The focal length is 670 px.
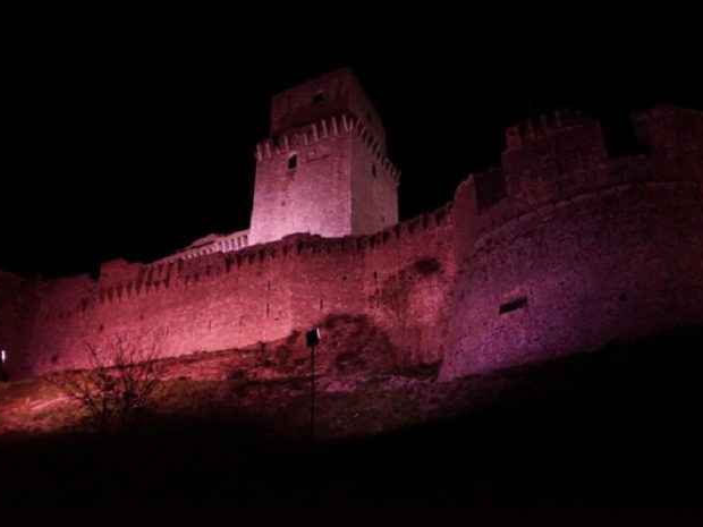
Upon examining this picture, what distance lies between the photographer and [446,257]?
23.8m

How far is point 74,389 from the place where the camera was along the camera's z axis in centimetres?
2520

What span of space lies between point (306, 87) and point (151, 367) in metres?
21.2

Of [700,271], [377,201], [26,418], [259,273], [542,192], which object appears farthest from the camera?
[377,201]

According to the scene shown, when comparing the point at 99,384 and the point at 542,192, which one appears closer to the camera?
the point at 542,192

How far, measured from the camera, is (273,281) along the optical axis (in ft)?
89.6

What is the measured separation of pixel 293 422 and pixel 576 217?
30.0ft

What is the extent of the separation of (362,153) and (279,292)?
1307cm

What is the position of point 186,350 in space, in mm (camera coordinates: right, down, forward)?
(-7037, 3723, 28485)

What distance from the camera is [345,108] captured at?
1482 inches

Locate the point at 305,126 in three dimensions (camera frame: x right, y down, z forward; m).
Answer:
(-2.60, -7.76, 37.87)

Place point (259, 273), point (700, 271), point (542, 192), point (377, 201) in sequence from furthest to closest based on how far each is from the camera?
point (377, 201) → point (259, 273) → point (542, 192) → point (700, 271)

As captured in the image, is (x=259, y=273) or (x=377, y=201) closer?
(x=259, y=273)

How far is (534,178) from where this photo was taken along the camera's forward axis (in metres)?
18.9

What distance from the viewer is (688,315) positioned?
14970 millimetres

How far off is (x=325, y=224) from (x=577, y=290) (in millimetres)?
19270

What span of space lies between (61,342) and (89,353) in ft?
9.42

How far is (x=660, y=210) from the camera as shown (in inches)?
664

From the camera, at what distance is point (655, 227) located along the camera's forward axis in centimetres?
1659

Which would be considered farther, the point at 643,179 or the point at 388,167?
the point at 388,167

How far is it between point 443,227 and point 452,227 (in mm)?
598

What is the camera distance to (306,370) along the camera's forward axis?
75.4ft

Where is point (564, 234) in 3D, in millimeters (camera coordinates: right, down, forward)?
(5537, -768, 17530)
